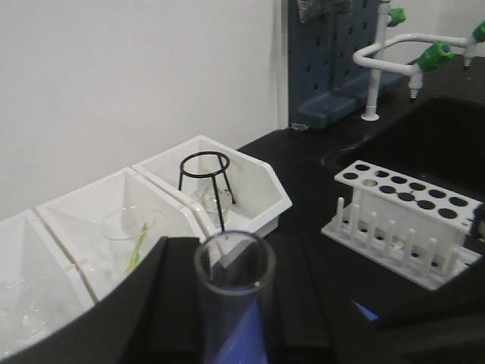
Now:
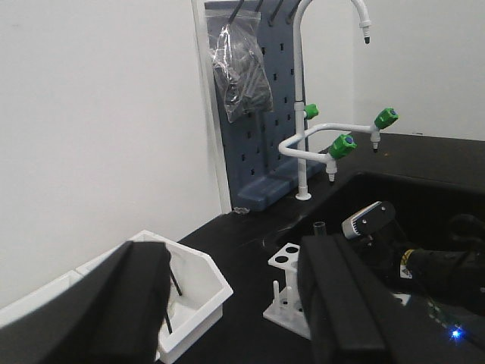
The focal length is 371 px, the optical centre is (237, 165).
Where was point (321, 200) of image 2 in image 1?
[392, 121]
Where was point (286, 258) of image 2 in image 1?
[356, 176]
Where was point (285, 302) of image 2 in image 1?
[346, 221]
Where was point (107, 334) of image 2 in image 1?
on the gripper
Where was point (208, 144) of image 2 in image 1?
[272, 49]
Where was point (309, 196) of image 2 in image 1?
[377, 117]
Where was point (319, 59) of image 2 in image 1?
out of view
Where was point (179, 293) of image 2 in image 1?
[232, 201]
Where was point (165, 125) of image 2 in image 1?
[228, 20]
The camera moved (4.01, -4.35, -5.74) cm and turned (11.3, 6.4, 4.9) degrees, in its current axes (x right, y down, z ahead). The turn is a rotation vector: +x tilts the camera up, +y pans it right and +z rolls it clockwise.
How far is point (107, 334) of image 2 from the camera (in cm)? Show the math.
In image 1: it moves with the camera, so can't triangulate
Depth by eye ≈ 8.2 cm
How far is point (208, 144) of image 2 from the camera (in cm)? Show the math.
In image 1: (272, 49)
Lens distortion: small
Without the rotation = (272, 49) rotated by (-11.3, -6.4, -4.9) degrees = (223, 125)
Disparity in y = 125 - 144 = -19 px
Pixels from centre = 125 - 165 = -40 px
Depth = (focal length · move down - pixels from centre · move ahead) / disparity = (371 · (-4.35) - (-40) · (-5.74)) / (-19) = (-1613.85 - 229.6) / (-19) = -1843.45 / (-19) = 97.0 cm
